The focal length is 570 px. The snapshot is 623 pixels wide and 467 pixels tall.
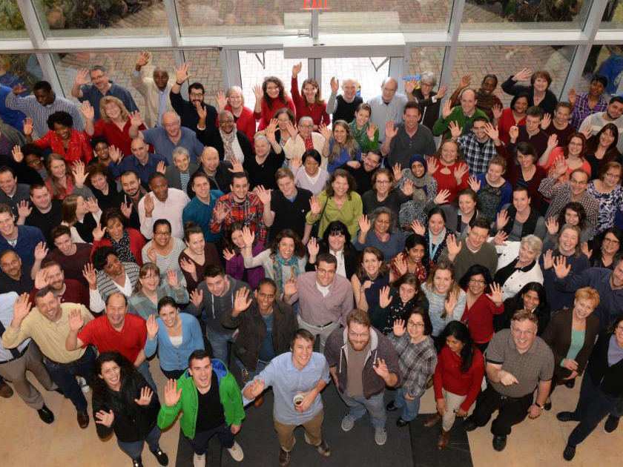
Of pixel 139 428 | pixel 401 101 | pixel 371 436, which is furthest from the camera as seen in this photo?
pixel 401 101

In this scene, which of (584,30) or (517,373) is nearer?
(517,373)

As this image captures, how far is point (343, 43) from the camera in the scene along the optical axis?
26.8 feet

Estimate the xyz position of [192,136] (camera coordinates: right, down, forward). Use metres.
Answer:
(-1.46, -1.20, 7.03)

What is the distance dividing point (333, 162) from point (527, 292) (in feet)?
9.45

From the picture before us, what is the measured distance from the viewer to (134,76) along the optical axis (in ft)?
26.6

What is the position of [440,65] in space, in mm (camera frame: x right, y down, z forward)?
(1919, -2506, 8549)

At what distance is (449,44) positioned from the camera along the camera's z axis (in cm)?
824

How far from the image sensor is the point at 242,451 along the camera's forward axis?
5.63m

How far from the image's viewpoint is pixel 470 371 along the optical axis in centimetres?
483

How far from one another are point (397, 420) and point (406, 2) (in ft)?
18.9

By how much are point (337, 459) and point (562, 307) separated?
2.64 meters

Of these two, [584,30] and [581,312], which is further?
[584,30]

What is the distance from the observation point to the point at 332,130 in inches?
288

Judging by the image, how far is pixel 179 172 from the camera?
6598 millimetres

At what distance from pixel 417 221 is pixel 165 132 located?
10.8 ft

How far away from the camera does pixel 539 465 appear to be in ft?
18.2

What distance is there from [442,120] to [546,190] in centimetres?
171

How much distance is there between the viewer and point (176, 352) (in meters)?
5.07

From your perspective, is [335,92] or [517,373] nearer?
[517,373]

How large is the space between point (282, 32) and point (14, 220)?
4.50 m

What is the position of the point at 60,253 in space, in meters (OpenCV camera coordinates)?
(-2.44, 0.19, 5.56)

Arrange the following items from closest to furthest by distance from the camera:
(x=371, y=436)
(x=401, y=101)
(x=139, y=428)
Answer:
(x=139, y=428) < (x=371, y=436) < (x=401, y=101)
